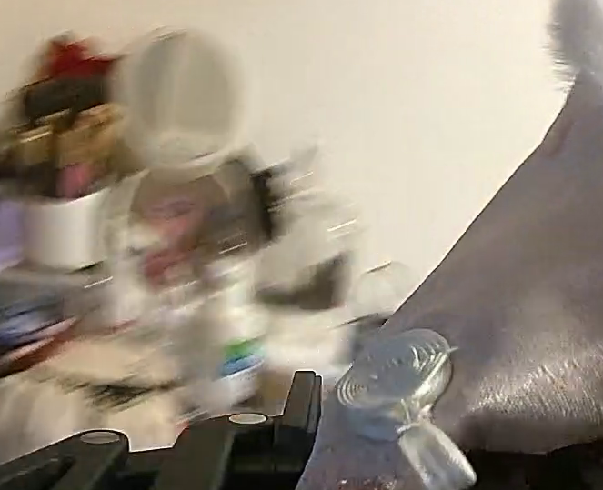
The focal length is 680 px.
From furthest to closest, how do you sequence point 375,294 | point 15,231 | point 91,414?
point 375,294
point 15,231
point 91,414

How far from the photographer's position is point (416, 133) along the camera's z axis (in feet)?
3.704

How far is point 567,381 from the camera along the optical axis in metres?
0.085

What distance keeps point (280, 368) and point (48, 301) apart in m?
0.313

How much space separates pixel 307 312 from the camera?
3.351 ft

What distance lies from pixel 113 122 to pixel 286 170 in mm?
295

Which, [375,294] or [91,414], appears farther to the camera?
[375,294]

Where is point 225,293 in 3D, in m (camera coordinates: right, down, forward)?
(-0.101, 0.064, 0.898)

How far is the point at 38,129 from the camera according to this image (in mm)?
827

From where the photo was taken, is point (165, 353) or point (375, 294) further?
point (375, 294)

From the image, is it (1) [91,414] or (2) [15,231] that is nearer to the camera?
(1) [91,414]

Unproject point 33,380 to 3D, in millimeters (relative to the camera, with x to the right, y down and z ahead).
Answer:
(-270, 136, 639)

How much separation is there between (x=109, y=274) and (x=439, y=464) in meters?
0.851

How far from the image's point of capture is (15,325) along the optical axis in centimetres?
71.1

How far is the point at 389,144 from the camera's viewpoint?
111.8 cm

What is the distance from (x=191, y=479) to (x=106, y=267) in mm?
844

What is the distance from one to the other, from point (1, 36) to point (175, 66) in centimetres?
28.2

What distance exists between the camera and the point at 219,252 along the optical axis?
962 millimetres

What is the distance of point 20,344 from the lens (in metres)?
0.682

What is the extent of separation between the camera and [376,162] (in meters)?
1.117

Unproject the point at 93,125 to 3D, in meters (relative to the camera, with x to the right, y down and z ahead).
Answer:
(-0.274, -0.155, 0.856)

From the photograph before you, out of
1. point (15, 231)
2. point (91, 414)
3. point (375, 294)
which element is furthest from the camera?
point (375, 294)

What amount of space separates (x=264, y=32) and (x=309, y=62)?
88 mm
